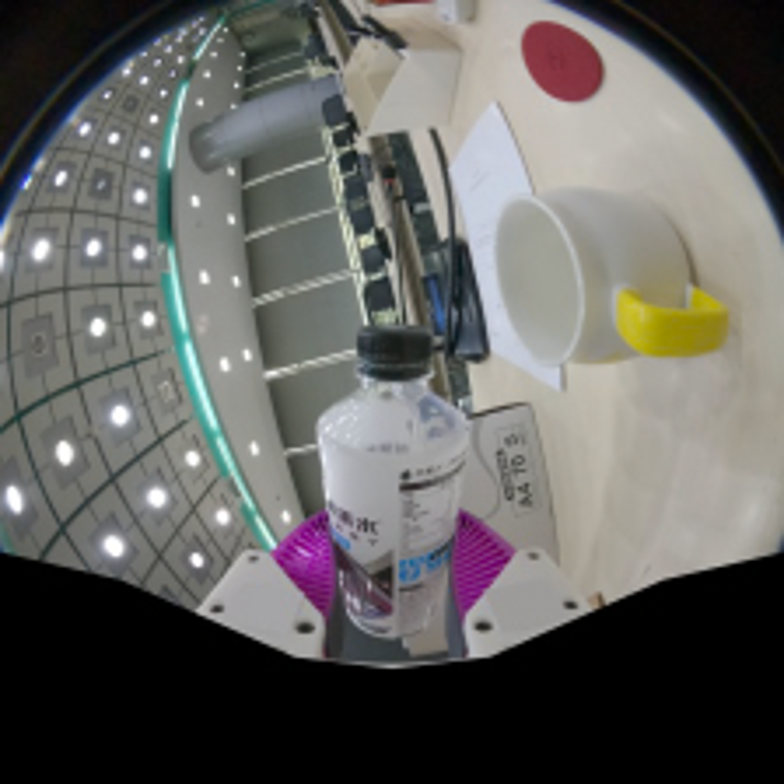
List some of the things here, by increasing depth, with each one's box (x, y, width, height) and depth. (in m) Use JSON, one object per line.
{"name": "white mug", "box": [497, 189, 231, 175], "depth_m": 0.085}
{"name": "white paper sheet", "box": [452, 105, 112, 283], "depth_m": 0.259}
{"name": "white box", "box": [462, 406, 98, 158], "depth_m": 0.331}

